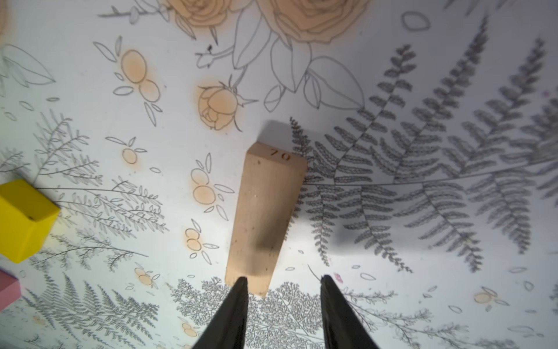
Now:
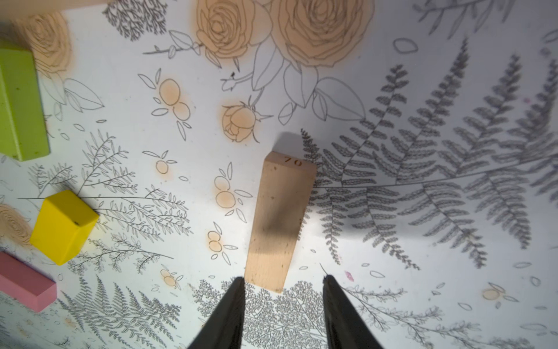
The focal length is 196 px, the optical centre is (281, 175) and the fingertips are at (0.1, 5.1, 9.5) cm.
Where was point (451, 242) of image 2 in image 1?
[448, 246]
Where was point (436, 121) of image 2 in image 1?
[444, 113]
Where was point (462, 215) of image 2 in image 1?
[462, 218]
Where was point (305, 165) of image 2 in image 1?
[294, 160]
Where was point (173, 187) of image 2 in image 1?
[144, 180]
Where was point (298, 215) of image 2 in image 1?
[285, 215]
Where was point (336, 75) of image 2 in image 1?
[333, 54]
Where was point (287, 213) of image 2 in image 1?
[273, 213]
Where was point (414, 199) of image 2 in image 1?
[412, 200]
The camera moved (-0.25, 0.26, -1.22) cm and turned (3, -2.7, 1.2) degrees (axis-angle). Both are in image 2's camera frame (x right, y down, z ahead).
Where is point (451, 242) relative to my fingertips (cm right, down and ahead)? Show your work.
Match in image 1: (448, 246)
Lens distortion: small
Without the rotation = (448, 246) rotated by (-3, 2.7, -1.2) degrees = (470, 257)
Parallax in x = 470 − 451 = 19 px
Pixels from centre = 470 − 281 = 189 px
Depth = (focal length × move right − pixels from centre × move ahead) / parallax = (196 × (-0.25) − 189 × (-1.22)) / 19 = (-49 − (-230.58)) / 19 = 181.58 / 19 = 9.6 cm
Right of the camera ≈ 8.3 cm
Down from the camera ≈ 3.1 cm
Offset = (right, down, depth) − fingertips = (8.3, 3.1, 9.6) − (0.1, 5.1, 9.5) = (8.2, -2.0, 0.1) cm
Between the fingers? no
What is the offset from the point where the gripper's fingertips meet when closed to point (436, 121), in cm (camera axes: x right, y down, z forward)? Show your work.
Match in image 1: (444, 113)
Lens distortion: small
Without the rotation = (444, 113) rotated by (-3, 2.7, -1.2) degrees = (456, 118)
Parallax in x = 456 − 436 = 20 px
Pixels from centre = 456 − 281 = 175 px
Depth = (focal length × move right − pixels from centre × move ahead) / parallax = (196 × (-0.25) − 175 × (-1.22)) / 20 = (-49 − (-213.5)) / 20 = 164.5 / 20 = 8.2 cm
Right of the camera = (x − centre x) × depth / focal length = (436 − 281) × 8.2 / 196 = 6.5 cm
Down from the camera = (y − centre y) × depth / focal length = (121 − 175) × 8.2 / 196 = -2.3 cm
Offset = (right, down, depth) − fingertips = (6.5, -2.3, 8.2) − (0.1, 5.1, 9.5) = (6.4, -7.4, -1.3) cm
Between the fingers? no
